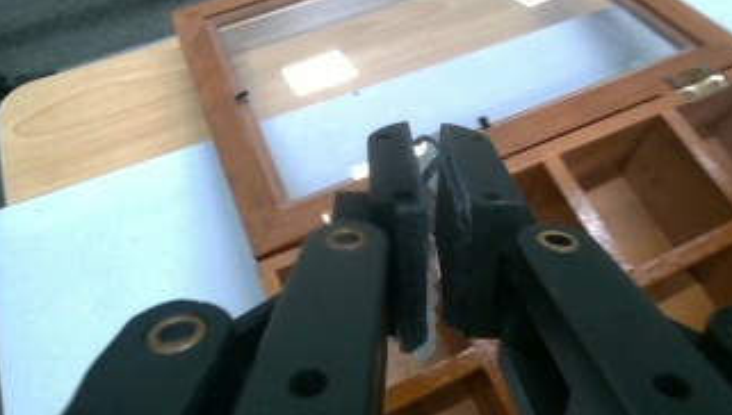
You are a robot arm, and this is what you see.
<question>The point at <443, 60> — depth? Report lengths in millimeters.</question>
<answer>It's roughly 295 millimeters from the lens.</answer>
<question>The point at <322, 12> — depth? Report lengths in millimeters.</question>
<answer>It's roughly 315 millimeters from the lens.</answer>
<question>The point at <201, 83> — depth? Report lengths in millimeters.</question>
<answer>It's roughly 259 millimeters from the lens.</answer>
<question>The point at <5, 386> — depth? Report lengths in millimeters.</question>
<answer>It's roughly 221 millimeters from the lens.</answer>
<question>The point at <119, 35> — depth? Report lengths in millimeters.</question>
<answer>It's roughly 1098 millimeters from the lens.</answer>
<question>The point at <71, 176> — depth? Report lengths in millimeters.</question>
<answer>It's roughly 286 millimeters from the lens.</answer>
